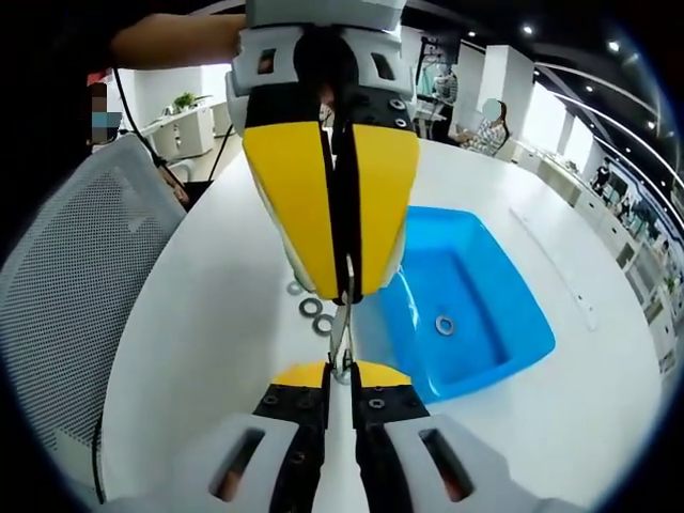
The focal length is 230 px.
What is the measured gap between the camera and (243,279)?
0.640 ft

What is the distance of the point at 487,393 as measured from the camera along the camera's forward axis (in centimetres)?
13.0

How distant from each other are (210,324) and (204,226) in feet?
0.49

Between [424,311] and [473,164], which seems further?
[473,164]

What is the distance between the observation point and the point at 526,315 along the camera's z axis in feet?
0.45

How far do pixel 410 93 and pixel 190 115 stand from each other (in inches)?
138.65

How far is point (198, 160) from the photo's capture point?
2.40 m

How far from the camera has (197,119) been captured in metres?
2.15

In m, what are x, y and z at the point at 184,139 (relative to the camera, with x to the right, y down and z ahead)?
(-2.323, -1.779, 2.328)

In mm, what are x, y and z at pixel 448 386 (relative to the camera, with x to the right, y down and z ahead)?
(53, 63, 92)

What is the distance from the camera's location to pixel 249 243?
0.23m

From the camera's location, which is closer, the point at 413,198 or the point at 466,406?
the point at 466,406

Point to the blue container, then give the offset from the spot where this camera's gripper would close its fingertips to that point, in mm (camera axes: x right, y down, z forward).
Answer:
(502, 322), offset (141, -6, 38)

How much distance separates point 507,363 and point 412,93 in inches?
5.88

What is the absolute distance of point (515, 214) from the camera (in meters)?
0.35

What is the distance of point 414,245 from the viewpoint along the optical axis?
0.23 meters

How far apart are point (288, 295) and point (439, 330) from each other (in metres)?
0.13

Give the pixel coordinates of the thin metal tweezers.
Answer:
(342,335)

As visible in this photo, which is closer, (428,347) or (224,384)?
(224,384)
